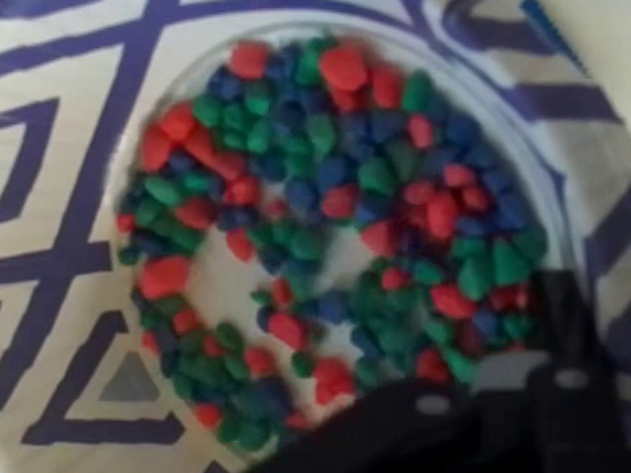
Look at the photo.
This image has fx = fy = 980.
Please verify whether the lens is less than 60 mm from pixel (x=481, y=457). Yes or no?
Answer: No.
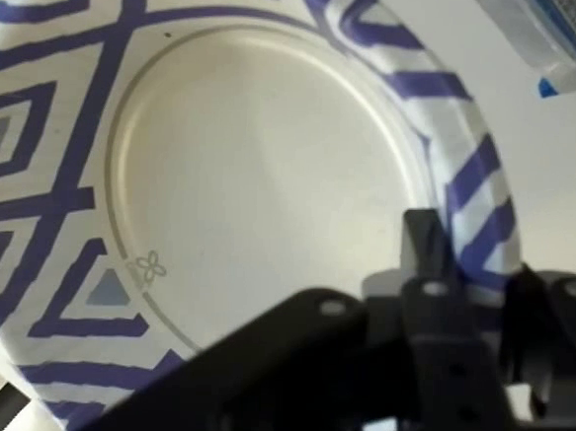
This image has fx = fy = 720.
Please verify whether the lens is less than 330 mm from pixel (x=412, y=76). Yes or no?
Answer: Yes.
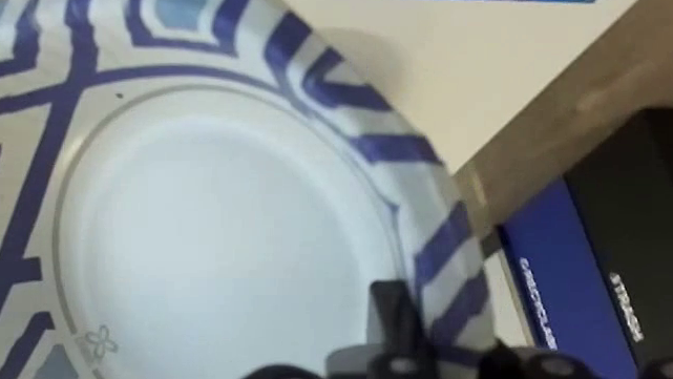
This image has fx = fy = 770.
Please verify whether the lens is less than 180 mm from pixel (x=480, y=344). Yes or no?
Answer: Yes.
